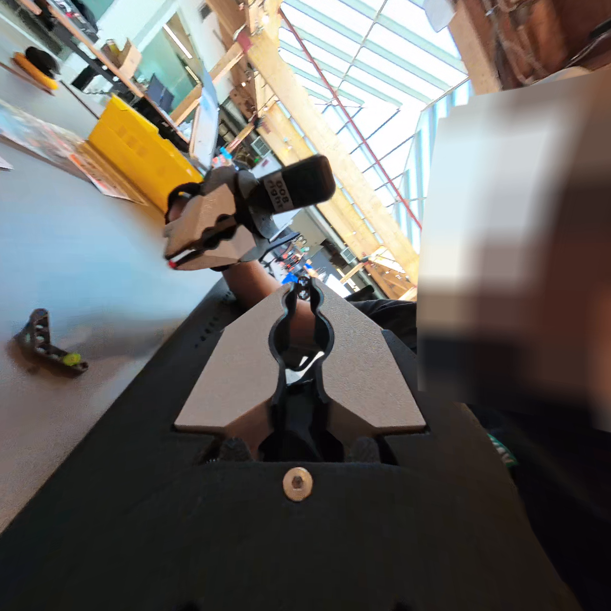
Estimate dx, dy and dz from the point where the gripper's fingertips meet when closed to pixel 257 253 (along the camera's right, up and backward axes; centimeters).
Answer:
(-5.0, 4.0, -11.6)

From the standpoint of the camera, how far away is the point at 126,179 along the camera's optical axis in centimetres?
52.4

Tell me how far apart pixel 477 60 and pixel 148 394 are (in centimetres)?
308.1

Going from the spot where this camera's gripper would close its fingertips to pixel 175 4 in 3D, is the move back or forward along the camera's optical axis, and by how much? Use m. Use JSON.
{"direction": "forward", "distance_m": 4.682}

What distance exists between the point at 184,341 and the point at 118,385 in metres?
0.077

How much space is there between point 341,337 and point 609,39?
10.743 ft

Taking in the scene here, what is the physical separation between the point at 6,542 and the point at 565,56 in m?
3.506

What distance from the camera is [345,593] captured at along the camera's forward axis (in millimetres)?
38

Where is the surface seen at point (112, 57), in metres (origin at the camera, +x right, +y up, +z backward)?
(-1.731, 2.224, -2.295)

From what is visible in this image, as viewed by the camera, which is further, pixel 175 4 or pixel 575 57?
pixel 175 4

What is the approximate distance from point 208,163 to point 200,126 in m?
0.210

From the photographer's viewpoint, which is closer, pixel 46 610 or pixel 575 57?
pixel 46 610

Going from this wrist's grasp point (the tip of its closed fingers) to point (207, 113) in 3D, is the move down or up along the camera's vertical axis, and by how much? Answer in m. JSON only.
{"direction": "up", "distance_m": 0.976}

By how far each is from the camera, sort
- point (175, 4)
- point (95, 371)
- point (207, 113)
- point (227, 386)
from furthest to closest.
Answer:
point (175, 4)
point (207, 113)
point (95, 371)
point (227, 386)

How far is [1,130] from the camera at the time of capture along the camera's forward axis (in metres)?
0.292

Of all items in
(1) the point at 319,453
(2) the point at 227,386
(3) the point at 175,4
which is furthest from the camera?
(3) the point at 175,4

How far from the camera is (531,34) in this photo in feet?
6.305

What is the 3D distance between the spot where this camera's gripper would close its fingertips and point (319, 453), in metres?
0.200

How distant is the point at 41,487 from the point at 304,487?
152mm

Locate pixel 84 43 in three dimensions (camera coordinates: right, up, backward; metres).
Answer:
(-1.597, 1.895, -1.855)

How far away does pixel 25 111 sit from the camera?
0.381 meters

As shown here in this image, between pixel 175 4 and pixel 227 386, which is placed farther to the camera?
pixel 175 4

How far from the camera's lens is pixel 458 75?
4.475m

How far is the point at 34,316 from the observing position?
166mm

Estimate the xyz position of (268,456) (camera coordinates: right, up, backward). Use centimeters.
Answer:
(-3.8, -15.8, -26.9)

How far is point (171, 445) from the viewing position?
61 mm

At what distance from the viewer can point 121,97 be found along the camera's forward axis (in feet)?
15.172
